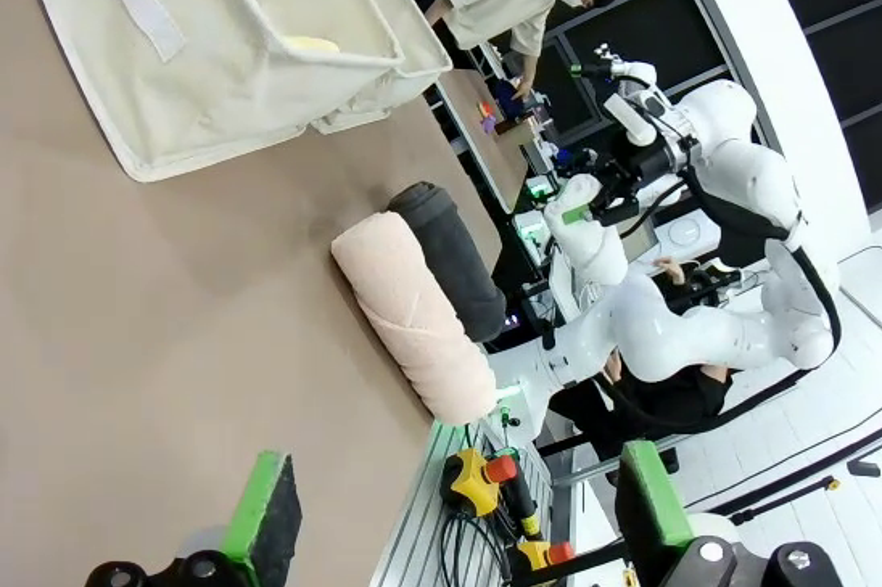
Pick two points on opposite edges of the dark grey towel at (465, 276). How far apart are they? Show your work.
Actual span ≈ 20.6 cm
Endpoints: (410, 186), (499, 331)
Span in the image = √((499 - 410)² + (331 - 186)²) = 170 px
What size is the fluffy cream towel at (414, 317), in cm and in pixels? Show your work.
Actual span ≈ 21.6 cm
Endpoints: (359, 222), (474, 420)
Span in the image = √((474 - 359)² + (420 - 222)²) = 229 px
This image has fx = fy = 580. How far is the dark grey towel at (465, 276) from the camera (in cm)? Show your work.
Distance from the camera = focal length · actual span / span in the image = 580 · 20.6 / 170 = 70.3 cm
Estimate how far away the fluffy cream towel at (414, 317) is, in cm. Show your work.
Distance from the camera = focal length · actual span / span in the image = 580 · 21.6 / 229 = 54.7 cm
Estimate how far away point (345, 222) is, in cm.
58.8
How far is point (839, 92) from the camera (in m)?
3.573
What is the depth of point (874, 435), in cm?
61.5
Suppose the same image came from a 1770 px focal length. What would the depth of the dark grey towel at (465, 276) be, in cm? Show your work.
Distance from the camera = focal length · actual span / span in the image = 1770 · 20.6 / 170 = 214.5 cm
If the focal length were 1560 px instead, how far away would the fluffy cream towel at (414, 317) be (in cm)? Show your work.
Distance from the camera = focal length · actual span / span in the image = 1560 · 21.6 / 229 = 147.1 cm
